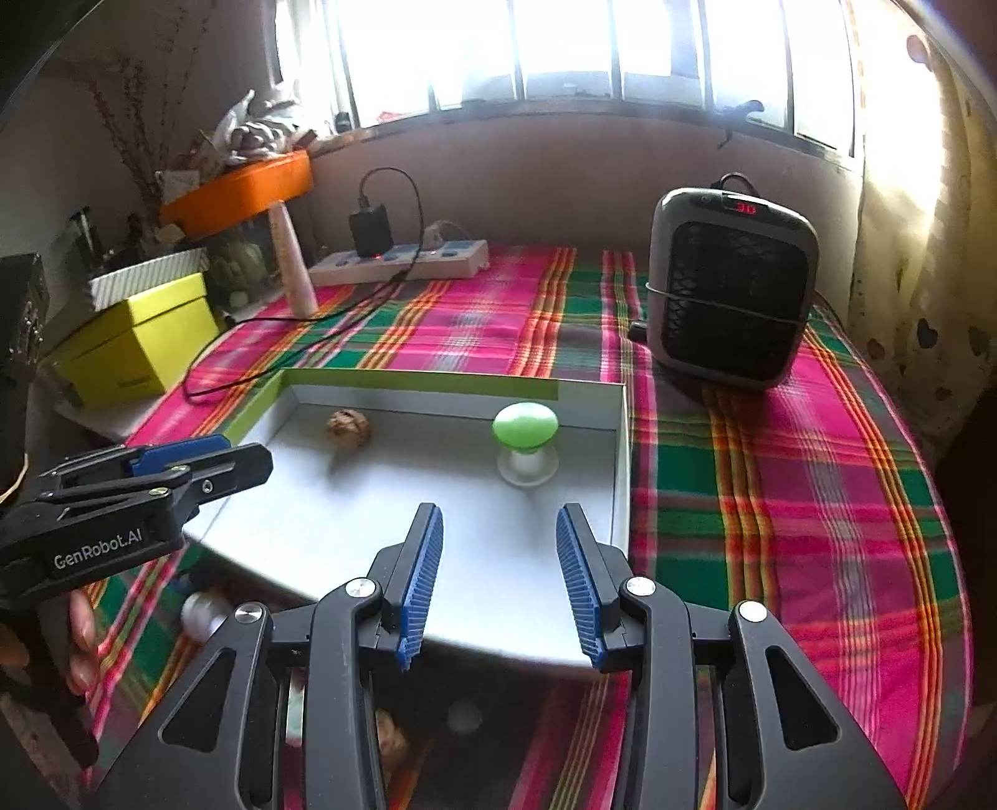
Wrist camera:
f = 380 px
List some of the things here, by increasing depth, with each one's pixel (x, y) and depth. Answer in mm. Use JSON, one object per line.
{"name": "black portable heater", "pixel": [731, 283], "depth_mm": 193}
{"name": "white shallow box", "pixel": [323, 515], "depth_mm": 197}
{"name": "orange plastic container", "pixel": [235, 197], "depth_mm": 382}
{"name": "white power strip", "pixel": [461, 259], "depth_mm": 412}
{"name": "black power adapter", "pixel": [369, 227], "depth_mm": 438}

